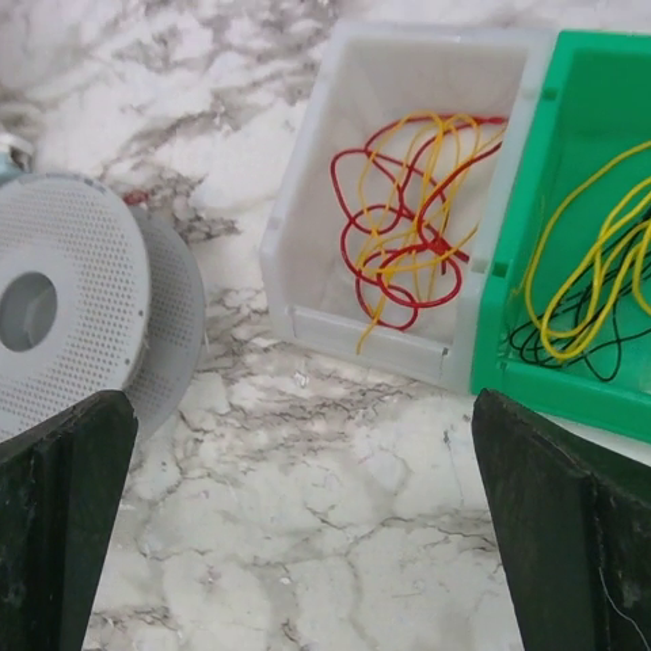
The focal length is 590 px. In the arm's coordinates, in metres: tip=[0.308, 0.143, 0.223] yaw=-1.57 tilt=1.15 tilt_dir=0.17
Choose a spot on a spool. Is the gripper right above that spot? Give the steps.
Spool: at (64, 312)
Spot straight below the gripper: (440, 444)
Gap right in the picture ≈ -0.224 m
Gap up in the picture ≈ 0.084 m
Picture right, in the arm's axes = (cos(yaw), sin(yaw)) = (cos(-1.57), sin(-1.57)) = (0.001, -1.000)
Picture up, in the arm's axes = (-sin(yaw), cos(yaw)) = (1.000, 0.001)
Move = gap right · picture right + gap up · picture up = -0.224 · (0.001, -1.000) + 0.084 · (1.000, 0.001) = (0.084, 0.224) m
New position = tip + move = (0.308, 0.143) + (0.084, 0.224) = (0.392, 0.367) m
Distance to move = √(0.084² + 0.224²) = 0.239 m
Lined up (within 0.02 m)? 0.239 ≥ 0.02, so no
